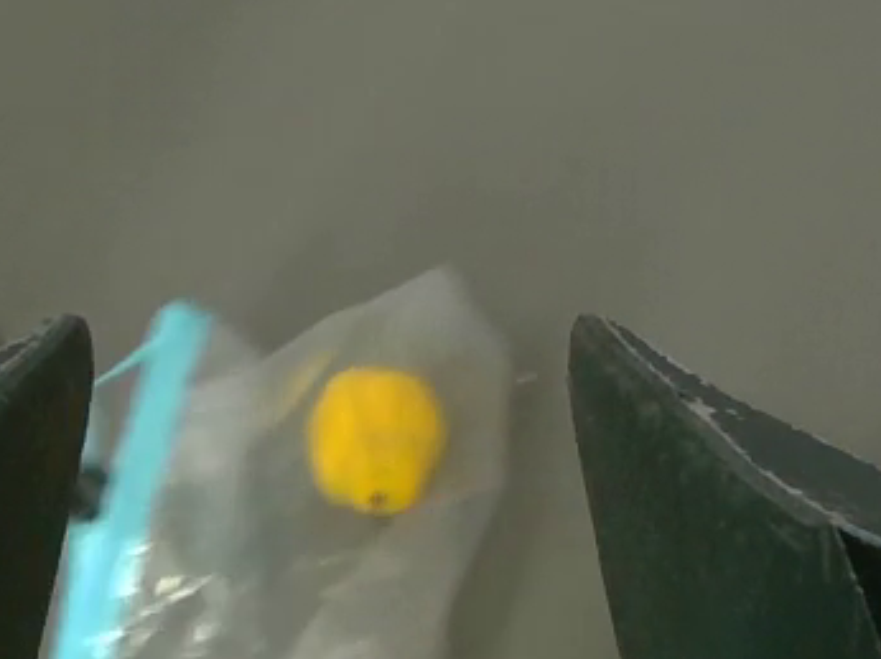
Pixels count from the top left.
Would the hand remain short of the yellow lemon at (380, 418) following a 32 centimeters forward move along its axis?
No

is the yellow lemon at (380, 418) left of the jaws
No

